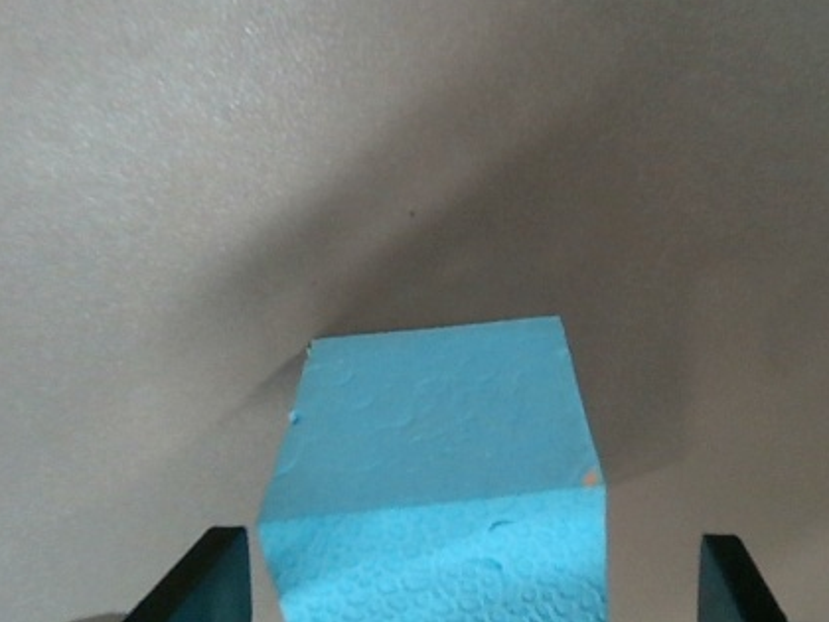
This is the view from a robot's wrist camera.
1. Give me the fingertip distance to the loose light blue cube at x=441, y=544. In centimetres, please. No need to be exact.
4 centimetres.
